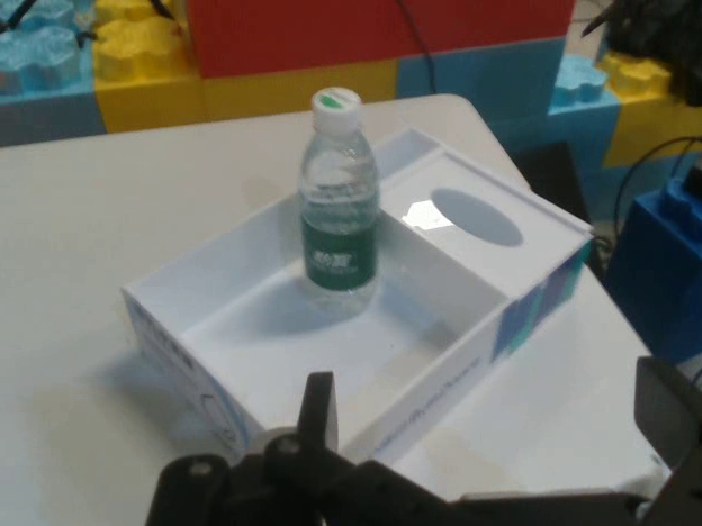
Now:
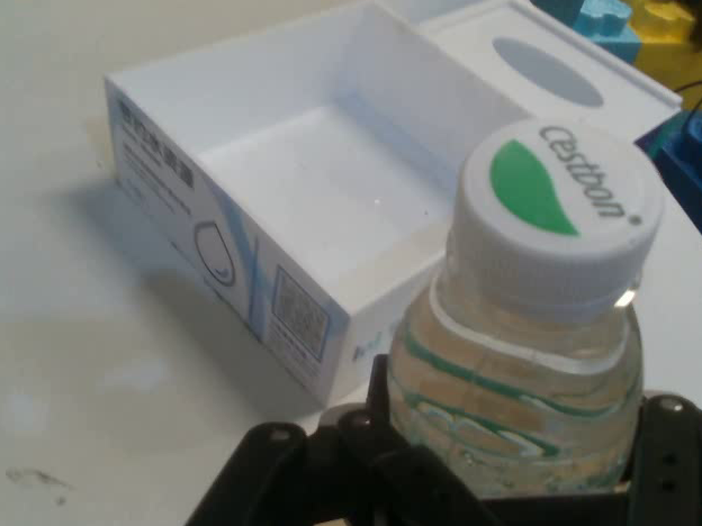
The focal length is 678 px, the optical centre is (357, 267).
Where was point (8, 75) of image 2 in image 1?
[53, 271]
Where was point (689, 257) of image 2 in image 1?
[623, 354]
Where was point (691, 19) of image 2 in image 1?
[667, 74]
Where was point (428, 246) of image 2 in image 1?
[395, 376]
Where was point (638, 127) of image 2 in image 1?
[554, 256]
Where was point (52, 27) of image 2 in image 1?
[84, 220]
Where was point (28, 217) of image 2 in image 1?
[77, 397]
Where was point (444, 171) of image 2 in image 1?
[408, 302]
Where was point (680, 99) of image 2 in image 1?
[586, 227]
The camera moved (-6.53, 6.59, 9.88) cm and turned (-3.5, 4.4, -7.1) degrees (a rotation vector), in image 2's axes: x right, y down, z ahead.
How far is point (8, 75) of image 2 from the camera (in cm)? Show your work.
Same point in image 1: (53, 271)
Lens distortion: small
Corrected for the turn = (53, 271) rotated by (3.5, -4.4, 7.1) degrees = (-8, 186)
Shift in y = 186 − 75 = 111 px
Pixels from centre = 186 − 267 = -81 px
Depth = (focal length × move down − pixels from centre × move ahead) / shift = (678 × 6.59 − (-81) × 9.88) / 111 = (4468.02 − (-800.28)) / 111 = 5268.3 / 111 = 47.5 cm
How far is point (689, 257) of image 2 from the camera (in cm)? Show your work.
Same point in image 1: (623, 354)
Lens distortion: small
Corrected for the turn = (623, 354) rotated by (3.5, -4.4, 7.1) degrees = (553, 338)
Shift in x = 553 − 689 = -136 px
Pixels from centre = 553 − 357 = 196 px
Depth = (focal length × move right − pixels from centre × move ahead) / shift = (678 × (-6.53) − 196 × 9.88) / (-136) = (-4427.34 − 1936.48) / (-136) = -6363.82 / (-136) = 46.8 cm
